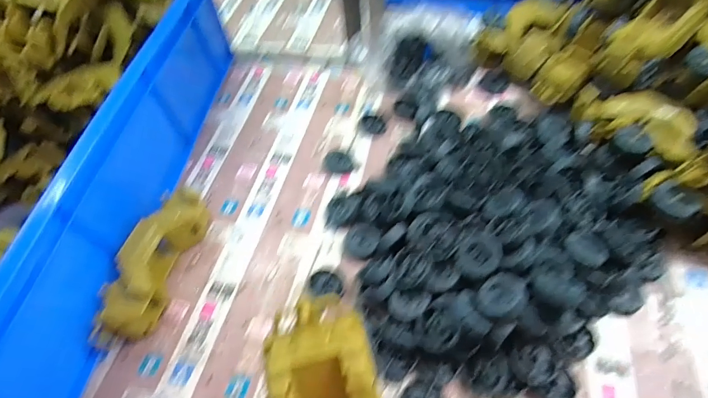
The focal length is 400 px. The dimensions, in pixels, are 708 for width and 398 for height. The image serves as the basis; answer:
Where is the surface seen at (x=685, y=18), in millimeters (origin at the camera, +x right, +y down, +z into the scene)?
(372, -202, 447)

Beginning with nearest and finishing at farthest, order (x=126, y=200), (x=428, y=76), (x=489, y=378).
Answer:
1. (x=489, y=378)
2. (x=126, y=200)
3. (x=428, y=76)

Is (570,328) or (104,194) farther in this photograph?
(104,194)

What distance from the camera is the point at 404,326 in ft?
1.226

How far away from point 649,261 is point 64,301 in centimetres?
57.9

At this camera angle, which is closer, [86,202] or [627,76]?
[86,202]

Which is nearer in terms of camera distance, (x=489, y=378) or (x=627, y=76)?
(x=489, y=378)

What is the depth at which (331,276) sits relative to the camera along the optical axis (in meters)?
0.420

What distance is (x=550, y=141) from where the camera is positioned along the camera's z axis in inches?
19.01

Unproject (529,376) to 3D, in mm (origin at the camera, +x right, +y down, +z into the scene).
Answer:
(153, 155, 349)

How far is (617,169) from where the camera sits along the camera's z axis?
0.453m

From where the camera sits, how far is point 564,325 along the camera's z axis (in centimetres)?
35.1

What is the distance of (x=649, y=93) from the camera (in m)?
0.482

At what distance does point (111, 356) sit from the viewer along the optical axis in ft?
1.333

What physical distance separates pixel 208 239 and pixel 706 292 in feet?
1.744

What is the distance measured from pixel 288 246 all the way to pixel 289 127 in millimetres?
194

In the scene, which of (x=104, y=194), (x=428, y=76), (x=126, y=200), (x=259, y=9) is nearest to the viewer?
(x=104, y=194)

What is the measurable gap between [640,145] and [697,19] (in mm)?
152

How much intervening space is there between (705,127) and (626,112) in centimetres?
8.6

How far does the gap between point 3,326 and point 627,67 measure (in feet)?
2.126

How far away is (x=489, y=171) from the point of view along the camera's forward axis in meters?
0.431

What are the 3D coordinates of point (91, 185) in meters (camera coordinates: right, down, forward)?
(-0.253, -0.013, 0.386)

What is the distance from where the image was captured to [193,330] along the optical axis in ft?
1.355
